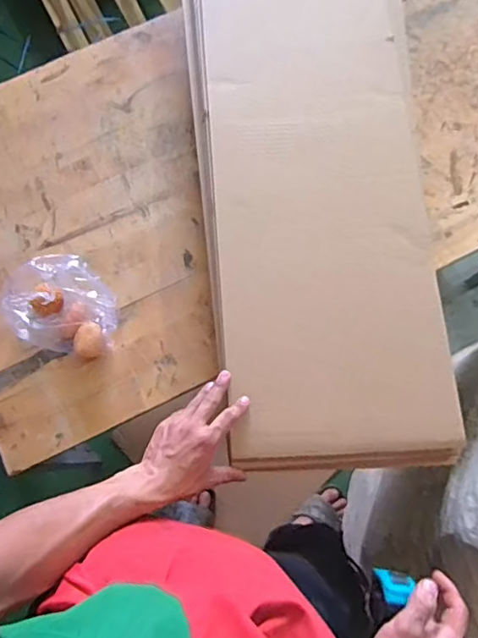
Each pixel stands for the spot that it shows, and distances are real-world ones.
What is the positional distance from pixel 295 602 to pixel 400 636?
0.434ft

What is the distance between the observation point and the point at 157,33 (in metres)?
0.904

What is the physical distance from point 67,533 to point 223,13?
29.93 inches

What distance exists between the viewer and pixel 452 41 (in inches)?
35.98

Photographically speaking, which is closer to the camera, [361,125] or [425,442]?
[425,442]

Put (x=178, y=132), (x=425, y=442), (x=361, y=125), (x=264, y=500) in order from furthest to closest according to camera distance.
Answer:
(x=264, y=500)
(x=178, y=132)
(x=361, y=125)
(x=425, y=442)

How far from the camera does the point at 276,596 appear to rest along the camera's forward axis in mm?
471

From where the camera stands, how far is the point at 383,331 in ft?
2.315

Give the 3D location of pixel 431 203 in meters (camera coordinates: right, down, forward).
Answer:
(0.281, -0.173, 0.844)

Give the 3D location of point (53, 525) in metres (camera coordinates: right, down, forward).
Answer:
(-0.171, 0.190, 0.469)

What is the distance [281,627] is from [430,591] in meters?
0.184

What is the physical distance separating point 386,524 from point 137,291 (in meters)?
0.631

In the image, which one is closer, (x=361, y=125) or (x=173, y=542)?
(x=173, y=542)

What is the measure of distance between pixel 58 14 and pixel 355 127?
126.7 centimetres

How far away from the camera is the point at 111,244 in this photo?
79.2 cm

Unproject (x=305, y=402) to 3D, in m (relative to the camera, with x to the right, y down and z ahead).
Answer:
(0.079, 0.104, 0.682)

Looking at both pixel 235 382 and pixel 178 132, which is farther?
pixel 178 132

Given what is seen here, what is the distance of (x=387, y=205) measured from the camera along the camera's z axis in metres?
0.739

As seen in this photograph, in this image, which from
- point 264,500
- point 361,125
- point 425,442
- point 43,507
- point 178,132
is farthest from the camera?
point 264,500

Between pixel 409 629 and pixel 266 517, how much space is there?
0.871 metres

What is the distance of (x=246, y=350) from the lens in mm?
690

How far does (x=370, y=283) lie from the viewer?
2.369ft

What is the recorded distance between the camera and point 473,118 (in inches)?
34.80
